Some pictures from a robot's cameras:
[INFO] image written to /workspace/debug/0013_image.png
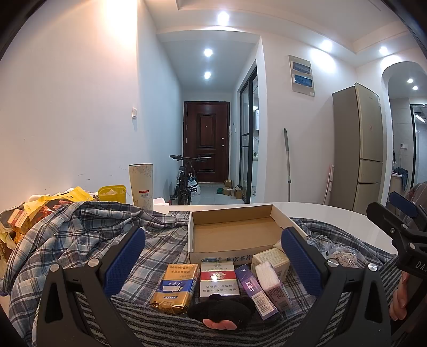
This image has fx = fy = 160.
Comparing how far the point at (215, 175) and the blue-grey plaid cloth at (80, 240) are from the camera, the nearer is the blue-grey plaid cloth at (80, 240).
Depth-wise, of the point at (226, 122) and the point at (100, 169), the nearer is the point at (100, 169).
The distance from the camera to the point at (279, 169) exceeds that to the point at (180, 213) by 1.1 metres.
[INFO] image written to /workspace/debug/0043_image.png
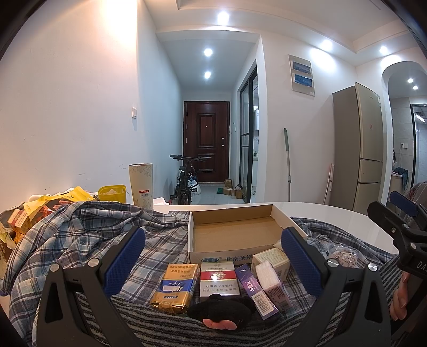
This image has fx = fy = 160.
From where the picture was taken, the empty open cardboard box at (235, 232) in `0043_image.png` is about 0.4 metres away.
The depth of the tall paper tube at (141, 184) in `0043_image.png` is 0.5 metres.
